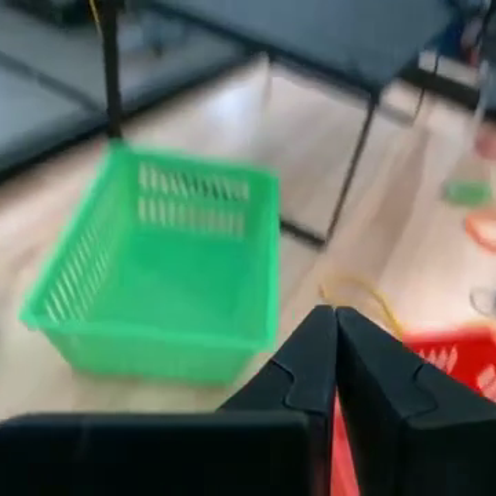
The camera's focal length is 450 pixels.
[request] how far between the green basket at (152, 301) and the red basket at (467, 352)
Use millimetres.
[reply] 190 millimeters
[request] check: width of the green basket at (152, 301) < 200 millimeters?
[reply] Yes
